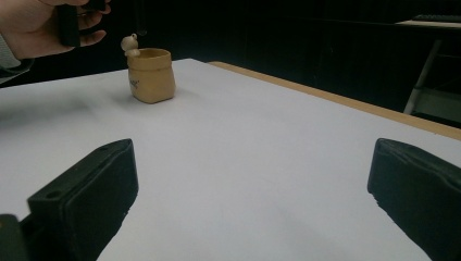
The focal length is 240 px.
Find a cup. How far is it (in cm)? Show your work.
Position in the image: (152, 85)
Edges: (130, 78), (172, 72)
Size in pixels = √((172 − 130)² + (78 − 72)²) = 42 px
Physical size ≈ 7.0 cm
Distance = focal length × physical size ÷ size in pixels = 240 × 7.0 ÷ 42 = 40.0 cm
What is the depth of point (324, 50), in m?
1.519
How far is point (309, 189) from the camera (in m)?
0.229
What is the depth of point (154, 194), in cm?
21.9
